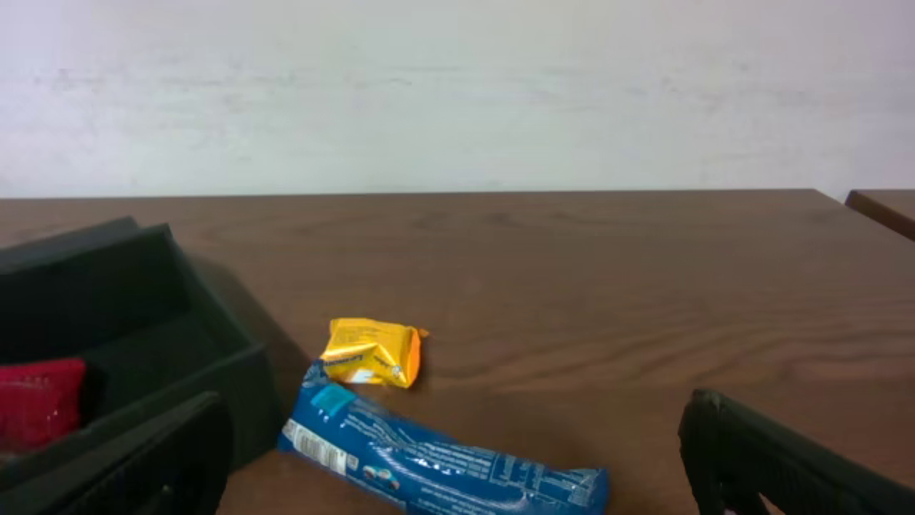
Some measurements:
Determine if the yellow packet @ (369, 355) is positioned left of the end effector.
yes

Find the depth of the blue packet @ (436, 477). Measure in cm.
roughly 22 cm

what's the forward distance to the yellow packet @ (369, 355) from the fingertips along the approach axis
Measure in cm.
roughly 18 cm

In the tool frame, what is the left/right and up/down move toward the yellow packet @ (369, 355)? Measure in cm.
6 cm left, 12 cm down

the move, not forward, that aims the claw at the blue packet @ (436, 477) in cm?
1 cm left, 12 cm down

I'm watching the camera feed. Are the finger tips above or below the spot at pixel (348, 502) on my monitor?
above

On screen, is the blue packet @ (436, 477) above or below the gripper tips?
below

